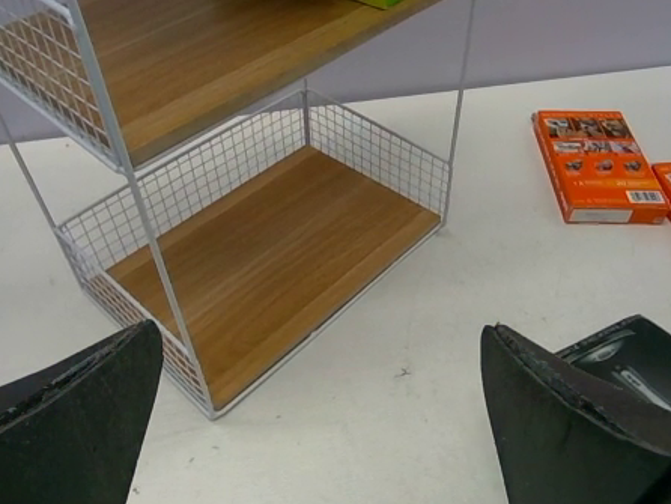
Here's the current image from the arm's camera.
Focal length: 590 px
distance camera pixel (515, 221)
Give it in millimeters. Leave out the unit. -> 603
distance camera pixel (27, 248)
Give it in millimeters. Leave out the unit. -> 593
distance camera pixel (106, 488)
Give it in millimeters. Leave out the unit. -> 114
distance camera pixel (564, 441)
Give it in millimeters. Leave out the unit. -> 93
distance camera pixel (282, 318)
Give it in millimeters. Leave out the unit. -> 509
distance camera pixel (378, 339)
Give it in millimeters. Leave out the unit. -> 507
